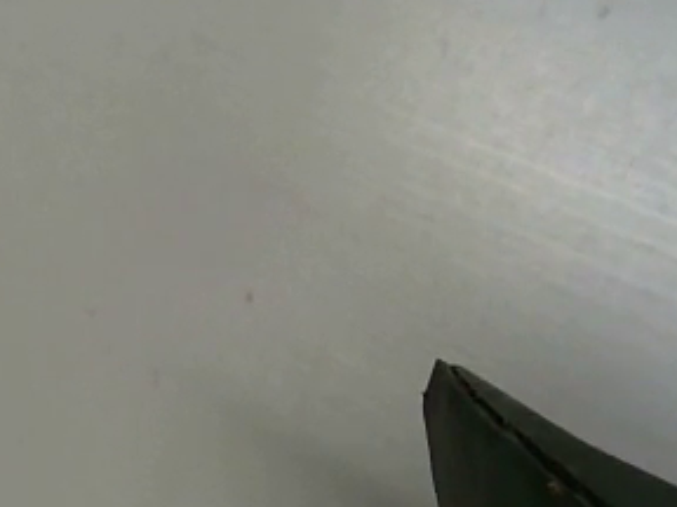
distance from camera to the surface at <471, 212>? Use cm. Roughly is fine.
33 cm.

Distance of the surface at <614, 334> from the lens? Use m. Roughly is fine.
0.32 m.

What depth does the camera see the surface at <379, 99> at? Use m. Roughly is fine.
0.34 m.

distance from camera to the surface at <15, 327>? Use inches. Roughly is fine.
15 in.

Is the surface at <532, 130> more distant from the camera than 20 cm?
Yep.

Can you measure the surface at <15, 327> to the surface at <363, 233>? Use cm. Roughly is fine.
16 cm.

